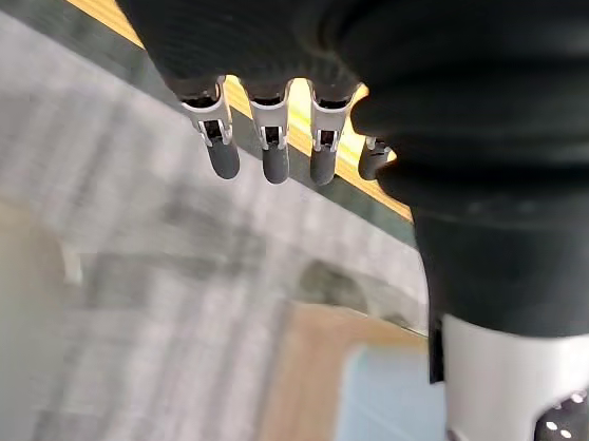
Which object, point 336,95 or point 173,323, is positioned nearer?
point 336,95

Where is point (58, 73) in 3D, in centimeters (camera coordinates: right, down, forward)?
(-30.4, -19.0, 43.1)

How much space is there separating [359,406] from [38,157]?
50.0cm

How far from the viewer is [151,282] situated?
46.9cm

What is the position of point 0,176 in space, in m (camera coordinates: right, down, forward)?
(-0.344, -0.051, 0.390)

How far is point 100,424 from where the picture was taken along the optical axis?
0.419 metres

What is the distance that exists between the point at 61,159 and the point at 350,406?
1.582ft

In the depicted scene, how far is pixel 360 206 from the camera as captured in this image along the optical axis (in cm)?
73.3

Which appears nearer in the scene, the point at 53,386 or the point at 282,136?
the point at 282,136

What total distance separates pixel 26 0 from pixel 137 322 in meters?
0.438

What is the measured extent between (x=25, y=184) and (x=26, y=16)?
212 mm

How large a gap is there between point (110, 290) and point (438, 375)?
476 mm

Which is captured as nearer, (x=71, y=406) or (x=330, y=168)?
(x=330, y=168)

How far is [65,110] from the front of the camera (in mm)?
432

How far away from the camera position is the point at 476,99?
0.043 m

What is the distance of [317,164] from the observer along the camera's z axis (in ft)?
0.557

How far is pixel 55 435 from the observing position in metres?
0.393

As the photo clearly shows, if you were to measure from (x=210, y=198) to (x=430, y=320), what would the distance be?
50.1 centimetres

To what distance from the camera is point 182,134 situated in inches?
20.27

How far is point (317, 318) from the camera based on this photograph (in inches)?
20.12

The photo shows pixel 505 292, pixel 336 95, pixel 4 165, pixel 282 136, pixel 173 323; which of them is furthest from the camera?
pixel 173 323

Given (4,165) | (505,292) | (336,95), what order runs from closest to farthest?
(505,292) → (336,95) → (4,165)

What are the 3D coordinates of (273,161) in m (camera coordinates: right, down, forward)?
(-0.011, -0.031, 0.173)
